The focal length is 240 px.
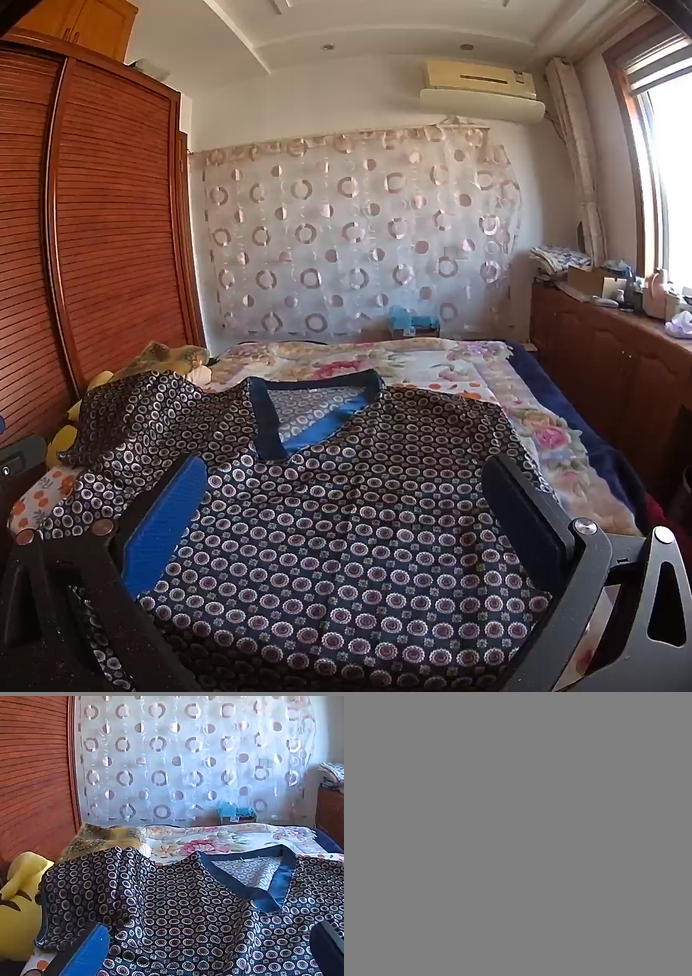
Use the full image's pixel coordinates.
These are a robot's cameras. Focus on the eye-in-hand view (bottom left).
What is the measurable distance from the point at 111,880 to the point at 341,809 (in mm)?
2097

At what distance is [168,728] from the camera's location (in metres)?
2.08

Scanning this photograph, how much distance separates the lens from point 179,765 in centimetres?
219.1

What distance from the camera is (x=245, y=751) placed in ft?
6.88

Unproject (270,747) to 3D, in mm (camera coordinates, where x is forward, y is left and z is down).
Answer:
(2046, -897, -861)

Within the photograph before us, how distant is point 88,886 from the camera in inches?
15.35

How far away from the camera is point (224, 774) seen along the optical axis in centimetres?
219.1

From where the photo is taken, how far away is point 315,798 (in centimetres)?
212.3

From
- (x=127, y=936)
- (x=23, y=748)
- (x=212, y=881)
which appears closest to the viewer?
(x=127, y=936)

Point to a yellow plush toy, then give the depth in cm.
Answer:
(14,909), 53.6 cm

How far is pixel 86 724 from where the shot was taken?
2.09 metres

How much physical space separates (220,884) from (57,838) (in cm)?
99.3

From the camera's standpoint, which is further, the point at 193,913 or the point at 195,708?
the point at 195,708

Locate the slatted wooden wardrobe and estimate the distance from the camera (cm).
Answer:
(19, 751), 78.1 cm

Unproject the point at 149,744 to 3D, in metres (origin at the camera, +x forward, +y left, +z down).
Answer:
(2.136, 0.229, -0.851)

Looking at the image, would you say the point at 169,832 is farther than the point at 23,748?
Yes

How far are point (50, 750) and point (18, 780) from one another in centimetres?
30.4

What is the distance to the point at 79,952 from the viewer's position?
0.08 metres

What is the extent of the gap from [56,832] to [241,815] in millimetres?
1593
